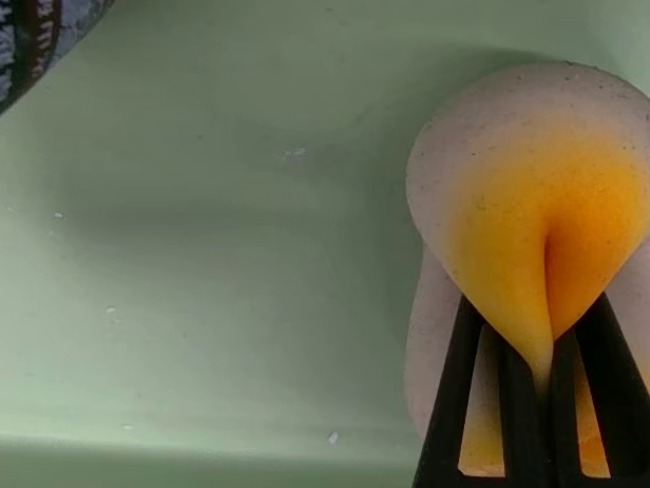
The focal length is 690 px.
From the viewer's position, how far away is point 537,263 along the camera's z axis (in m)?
0.09

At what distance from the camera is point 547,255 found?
9.6 cm

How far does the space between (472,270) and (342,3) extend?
1.93 inches

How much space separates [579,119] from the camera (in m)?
0.10

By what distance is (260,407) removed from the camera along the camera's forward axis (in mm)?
155

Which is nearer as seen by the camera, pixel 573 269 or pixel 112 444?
pixel 573 269

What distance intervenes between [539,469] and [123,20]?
9.5 centimetres

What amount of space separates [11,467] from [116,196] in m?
0.07

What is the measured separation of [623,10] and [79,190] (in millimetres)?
100

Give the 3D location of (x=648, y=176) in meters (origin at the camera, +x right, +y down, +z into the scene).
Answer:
(0.049, -0.011, 0.098)

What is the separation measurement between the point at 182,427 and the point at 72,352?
28mm

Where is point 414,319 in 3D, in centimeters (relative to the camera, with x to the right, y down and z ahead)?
(1.7, 1.4, 12.9)

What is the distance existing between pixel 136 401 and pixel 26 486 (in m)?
0.03

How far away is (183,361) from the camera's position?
0.497ft

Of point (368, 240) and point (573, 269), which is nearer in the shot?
point (573, 269)

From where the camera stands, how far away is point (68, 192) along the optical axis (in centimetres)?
13.7

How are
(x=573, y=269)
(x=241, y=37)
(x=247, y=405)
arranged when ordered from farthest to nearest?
(x=247, y=405), (x=241, y=37), (x=573, y=269)

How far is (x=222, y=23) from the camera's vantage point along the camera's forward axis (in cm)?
11.9

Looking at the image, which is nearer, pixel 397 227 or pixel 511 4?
pixel 511 4

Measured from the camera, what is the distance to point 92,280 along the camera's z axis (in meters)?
0.14

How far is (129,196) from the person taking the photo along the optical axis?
135 millimetres

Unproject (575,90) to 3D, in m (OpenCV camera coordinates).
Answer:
(0.038, -0.023, 0.100)

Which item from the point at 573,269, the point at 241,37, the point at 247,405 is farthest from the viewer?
the point at 247,405
